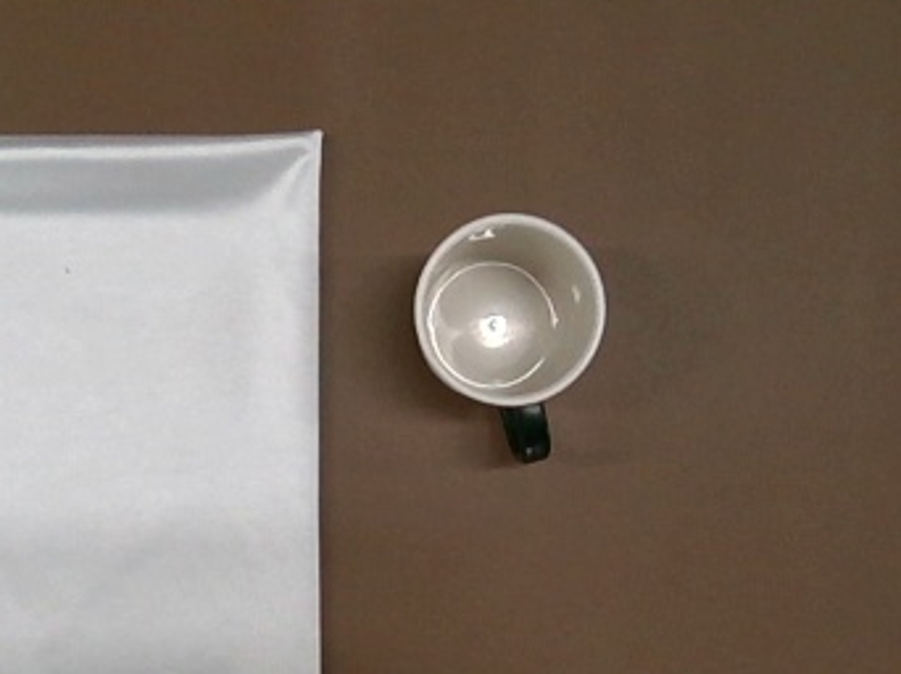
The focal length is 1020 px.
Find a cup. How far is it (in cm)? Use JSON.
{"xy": [509, 301], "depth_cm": 59.2}
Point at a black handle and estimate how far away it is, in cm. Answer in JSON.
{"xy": [528, 425], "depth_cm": 57.6}
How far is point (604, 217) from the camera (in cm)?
59.0
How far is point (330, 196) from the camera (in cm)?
59.4
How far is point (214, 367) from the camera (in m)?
0.600
